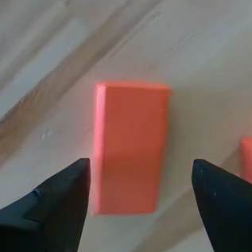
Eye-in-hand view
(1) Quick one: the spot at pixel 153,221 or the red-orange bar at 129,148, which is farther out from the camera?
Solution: The spot at pixel 153,221.
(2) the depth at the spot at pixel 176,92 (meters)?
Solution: 0.12m.
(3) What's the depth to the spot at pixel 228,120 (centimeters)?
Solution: 13cm.
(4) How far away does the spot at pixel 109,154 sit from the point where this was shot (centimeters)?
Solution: 11cm.
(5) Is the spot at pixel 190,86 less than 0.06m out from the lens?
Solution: No.
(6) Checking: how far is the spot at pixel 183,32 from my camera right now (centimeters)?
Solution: 12cm.
